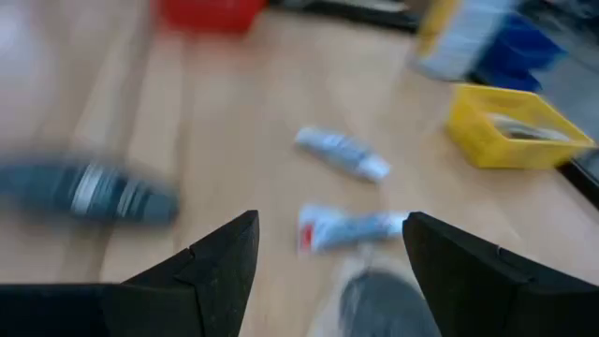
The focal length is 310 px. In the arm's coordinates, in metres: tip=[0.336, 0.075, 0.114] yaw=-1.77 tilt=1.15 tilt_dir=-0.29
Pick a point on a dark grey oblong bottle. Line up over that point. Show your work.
Dark grey oblong bottle: at (90, 190)
Spot straight below the gripper: (279, 331)
Error right in the image ≈ -0.130 m
Error up in the image ≈ 0.062 m
Image right, in the arm's axes = (cos(yaw), sin(yaw)) = (cos(-1.77), sin(-1.77)) = (-0.198, -0.980)
Image up, in the arm's axes = (-sin(yaw), cos(yaw)) = (0.980, -0.198)
Move = error right × image right + error up × image up = -0.130 × (-0.198, -0.980) + 0.062 × (0.980, -0.198) = (0.087, 0.115) m
Target = tip + move = (0.336, 0.075) + (0.087, 0.115) = (0.423, 0.190) m
Distance to move = √(0.087² + 0.115²) = 0.144 m
Lined up before the move (within 0.02 m)? 0.144 ≥ 0.02, so no
